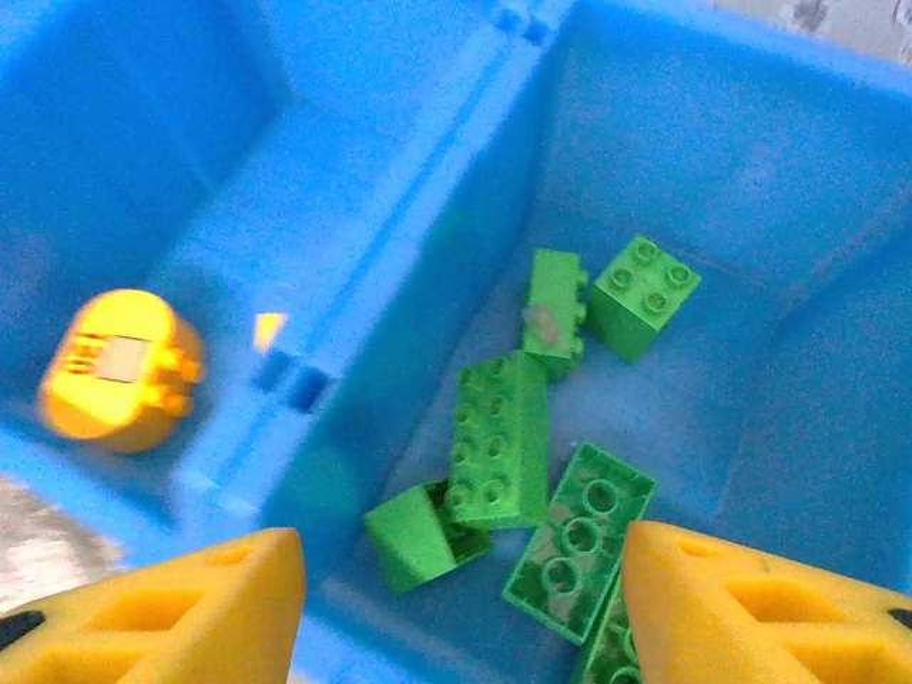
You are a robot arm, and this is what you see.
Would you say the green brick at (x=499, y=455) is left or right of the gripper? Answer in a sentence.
With respect to the fingers, the green brick at (x=499, y=455) is located on the right.
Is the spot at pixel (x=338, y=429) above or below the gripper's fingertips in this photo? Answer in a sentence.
The spot at pixel (x=338, y=429) appears above the gripper's fingertips in the photo.
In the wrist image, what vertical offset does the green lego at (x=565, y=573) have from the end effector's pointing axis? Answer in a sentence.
For the arm to point straight at the green lego at (x=565, y=573), its up/down shift in the gripper's own frame is 89 mm down.
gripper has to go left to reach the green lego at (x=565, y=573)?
no
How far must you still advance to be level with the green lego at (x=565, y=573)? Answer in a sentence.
Looking down the gripper's axis, the fingertips are behind the green lego at (x=565, y=573) by 76 mm.
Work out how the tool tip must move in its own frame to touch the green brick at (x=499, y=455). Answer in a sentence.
The fingertips will meet the green brick at (x=499, y=455) after a gripper-frame move of 14 mm right, 50 mm down and 94 mm forward.
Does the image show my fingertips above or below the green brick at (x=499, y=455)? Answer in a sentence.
In the image, the fingertips are below the green brick at (x=499, y=455).
